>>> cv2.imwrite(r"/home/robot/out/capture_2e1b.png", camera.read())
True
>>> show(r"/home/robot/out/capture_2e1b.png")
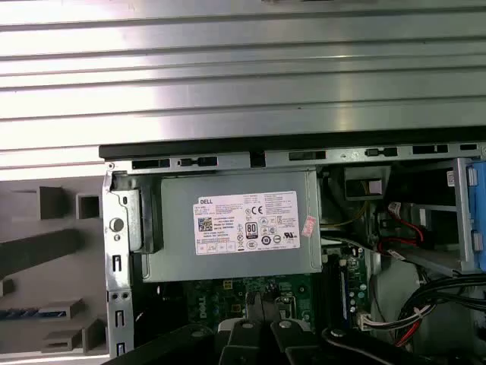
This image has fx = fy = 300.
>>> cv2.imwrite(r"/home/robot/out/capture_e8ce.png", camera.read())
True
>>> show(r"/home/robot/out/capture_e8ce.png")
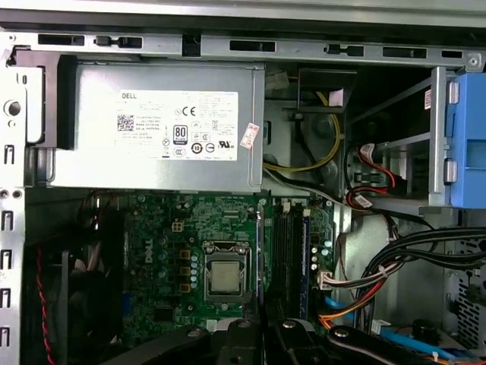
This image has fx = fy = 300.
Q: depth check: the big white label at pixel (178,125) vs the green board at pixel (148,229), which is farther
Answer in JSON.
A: {"answer": "green board"}
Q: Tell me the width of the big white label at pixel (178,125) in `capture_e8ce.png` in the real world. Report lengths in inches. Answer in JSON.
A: {"answer_in": 1.7}
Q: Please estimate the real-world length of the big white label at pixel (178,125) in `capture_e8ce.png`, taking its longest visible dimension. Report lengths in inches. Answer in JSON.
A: {"answer_in": 2.9}
